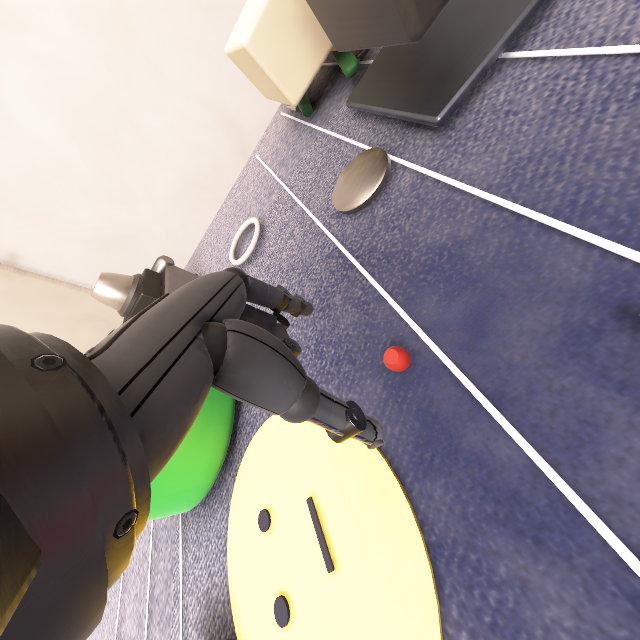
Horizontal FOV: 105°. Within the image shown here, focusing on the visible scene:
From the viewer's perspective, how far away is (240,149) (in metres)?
1.366

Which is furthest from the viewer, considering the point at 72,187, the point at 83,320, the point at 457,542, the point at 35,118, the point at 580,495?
the point at 83,320

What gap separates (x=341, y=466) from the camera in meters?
0.228

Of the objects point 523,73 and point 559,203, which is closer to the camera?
point 559,203

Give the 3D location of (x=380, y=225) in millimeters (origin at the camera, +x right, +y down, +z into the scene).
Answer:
(72, -112, 289)

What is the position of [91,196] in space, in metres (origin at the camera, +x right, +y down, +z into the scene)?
(-1.183, -0.639, 1.260)

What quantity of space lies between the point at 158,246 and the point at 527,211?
6.005 ft

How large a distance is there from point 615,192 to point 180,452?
462mm

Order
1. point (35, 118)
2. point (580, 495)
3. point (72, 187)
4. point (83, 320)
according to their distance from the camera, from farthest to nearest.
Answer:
point (83, 320) → point (72, 187) → point (35, 118) → point (580, 495)

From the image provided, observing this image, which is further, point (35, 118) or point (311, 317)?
point (35, 118)

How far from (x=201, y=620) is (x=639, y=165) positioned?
60.4cm

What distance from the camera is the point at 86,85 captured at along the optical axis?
1024mm

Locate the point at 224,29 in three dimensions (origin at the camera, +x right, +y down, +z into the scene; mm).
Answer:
(-417, -1269, 1064)

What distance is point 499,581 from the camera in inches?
5.67

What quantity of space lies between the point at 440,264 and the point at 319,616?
0.319 metres

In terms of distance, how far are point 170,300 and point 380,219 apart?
27.0 cm

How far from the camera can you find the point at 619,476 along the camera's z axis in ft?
0.414

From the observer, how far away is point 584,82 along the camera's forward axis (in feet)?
0.618

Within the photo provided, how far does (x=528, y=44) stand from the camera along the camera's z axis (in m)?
0.229

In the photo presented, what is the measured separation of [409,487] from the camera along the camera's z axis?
0.190 metres

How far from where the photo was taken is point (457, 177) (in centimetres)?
23.9

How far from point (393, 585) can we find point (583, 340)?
0.210 meters

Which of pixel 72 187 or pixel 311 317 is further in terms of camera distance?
pixel 72 187
